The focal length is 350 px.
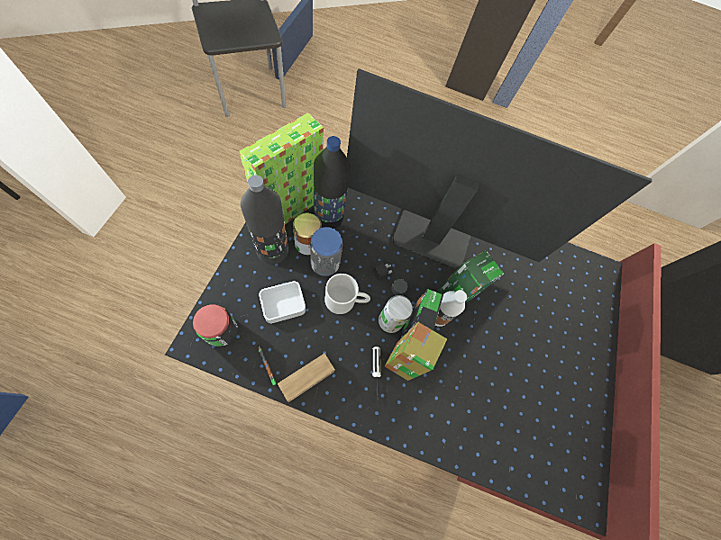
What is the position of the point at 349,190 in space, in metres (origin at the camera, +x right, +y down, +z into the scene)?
(-0.035, -0.248, 1.103)

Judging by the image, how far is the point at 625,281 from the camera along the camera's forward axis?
1.07 m

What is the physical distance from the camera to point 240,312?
0.91 metres

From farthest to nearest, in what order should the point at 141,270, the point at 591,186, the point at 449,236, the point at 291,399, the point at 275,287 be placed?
the point at 141,270 → the point at 449,236 → the point at 275,287 → the point at 291,399 → the point at 591,186

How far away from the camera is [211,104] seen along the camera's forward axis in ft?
7.75

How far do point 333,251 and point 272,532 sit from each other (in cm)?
135.3

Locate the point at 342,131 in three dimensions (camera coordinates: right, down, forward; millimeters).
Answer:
(-119, -937, 2404)

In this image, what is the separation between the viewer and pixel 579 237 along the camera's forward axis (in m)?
2.29

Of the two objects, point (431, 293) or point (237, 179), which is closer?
point (431, 293)

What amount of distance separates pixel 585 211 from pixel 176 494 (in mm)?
1828

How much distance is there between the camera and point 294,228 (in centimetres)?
90.7

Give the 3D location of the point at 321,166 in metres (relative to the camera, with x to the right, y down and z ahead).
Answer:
(-0.090, -0.237, 0.817)

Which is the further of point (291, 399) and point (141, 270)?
point (141, 270)

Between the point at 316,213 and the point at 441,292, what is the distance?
0.41 meters

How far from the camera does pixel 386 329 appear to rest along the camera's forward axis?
922mm

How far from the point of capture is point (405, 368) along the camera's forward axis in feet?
2.67

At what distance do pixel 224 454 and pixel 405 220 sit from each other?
4.362 feet

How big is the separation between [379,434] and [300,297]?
392mm

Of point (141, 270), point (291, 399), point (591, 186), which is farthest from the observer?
point (141, 270)

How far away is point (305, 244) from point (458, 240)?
1.506 feet

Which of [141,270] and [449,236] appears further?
[141,270]

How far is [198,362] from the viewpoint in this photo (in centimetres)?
85.6

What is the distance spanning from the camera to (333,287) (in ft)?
3.17
